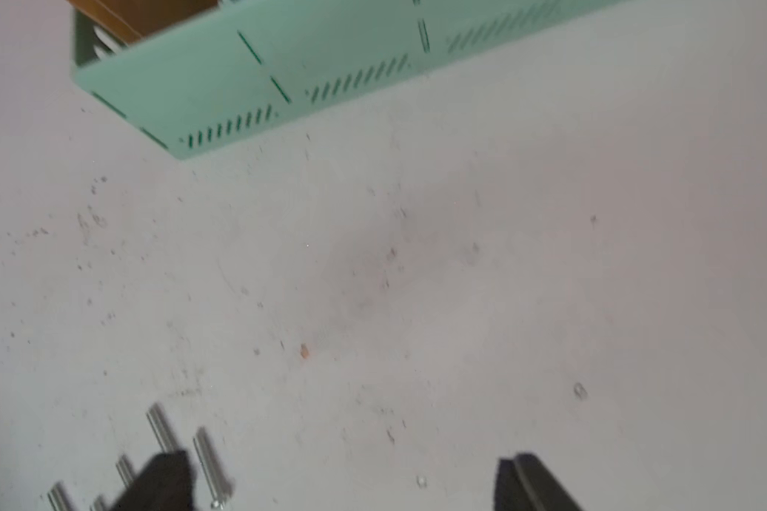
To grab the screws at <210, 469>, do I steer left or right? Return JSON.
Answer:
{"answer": "left"}
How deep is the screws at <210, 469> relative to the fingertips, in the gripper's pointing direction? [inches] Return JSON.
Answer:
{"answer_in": 3.9}
